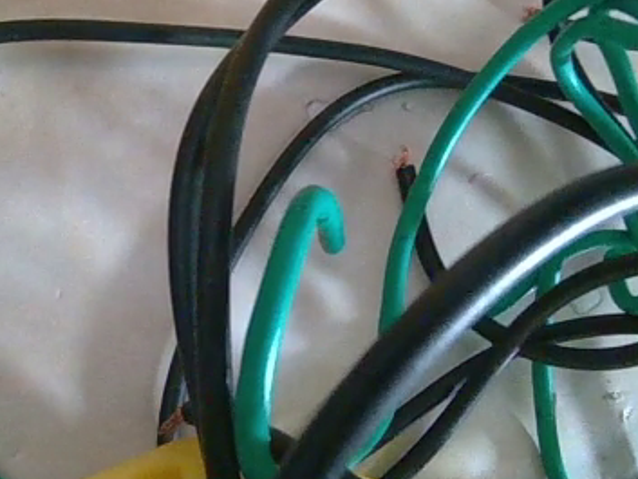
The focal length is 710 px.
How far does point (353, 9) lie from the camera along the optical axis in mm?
129

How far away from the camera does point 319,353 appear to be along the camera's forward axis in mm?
112

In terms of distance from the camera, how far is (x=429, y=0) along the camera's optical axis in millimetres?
135

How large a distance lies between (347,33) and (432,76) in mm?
17

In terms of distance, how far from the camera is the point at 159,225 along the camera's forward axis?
0.11m

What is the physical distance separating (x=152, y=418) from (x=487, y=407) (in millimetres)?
54

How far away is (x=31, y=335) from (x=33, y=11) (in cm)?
5.1

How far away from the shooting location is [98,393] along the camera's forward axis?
0.10 meters

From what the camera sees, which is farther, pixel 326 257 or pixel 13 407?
pixel 326 257

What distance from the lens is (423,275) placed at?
12.1 cm

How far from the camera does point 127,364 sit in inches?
3.98

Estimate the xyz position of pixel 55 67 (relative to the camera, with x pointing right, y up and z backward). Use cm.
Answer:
(-4.1, 2.7, -10.7)

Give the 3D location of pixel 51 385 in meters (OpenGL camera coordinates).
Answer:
(-0.038, -0.021, -0.097)

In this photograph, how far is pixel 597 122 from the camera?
120 mm

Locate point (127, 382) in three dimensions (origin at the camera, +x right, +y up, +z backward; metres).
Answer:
(-0.028, -0.021, -0.100)

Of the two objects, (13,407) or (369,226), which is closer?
(13,407)

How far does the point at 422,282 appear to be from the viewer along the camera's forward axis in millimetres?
121

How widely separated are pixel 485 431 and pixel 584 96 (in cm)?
5.5

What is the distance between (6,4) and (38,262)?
4.2cm
